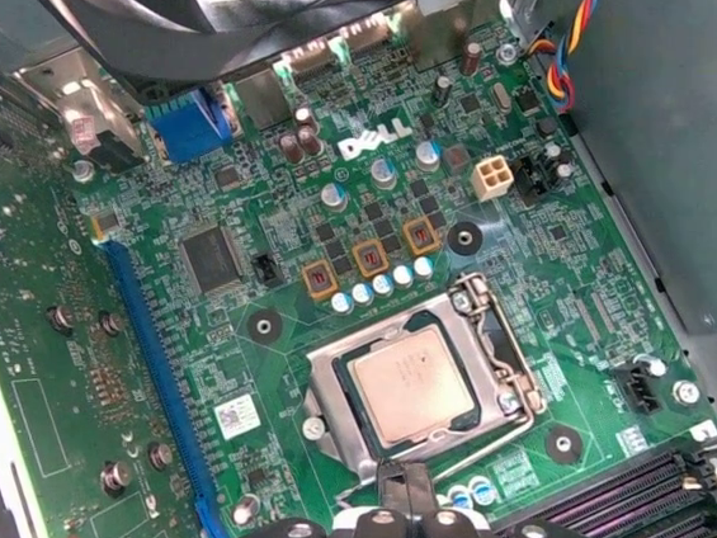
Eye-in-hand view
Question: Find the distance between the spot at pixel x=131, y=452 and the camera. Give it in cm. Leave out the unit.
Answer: 13.2

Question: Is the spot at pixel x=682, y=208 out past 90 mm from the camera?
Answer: Yes

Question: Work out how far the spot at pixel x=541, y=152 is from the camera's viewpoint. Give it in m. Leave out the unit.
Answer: 0.171

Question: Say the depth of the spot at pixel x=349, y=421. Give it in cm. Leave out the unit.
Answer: 16.1

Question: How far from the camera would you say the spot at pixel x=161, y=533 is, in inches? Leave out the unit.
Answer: 5.1

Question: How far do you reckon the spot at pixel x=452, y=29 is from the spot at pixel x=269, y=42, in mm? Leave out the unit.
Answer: 74

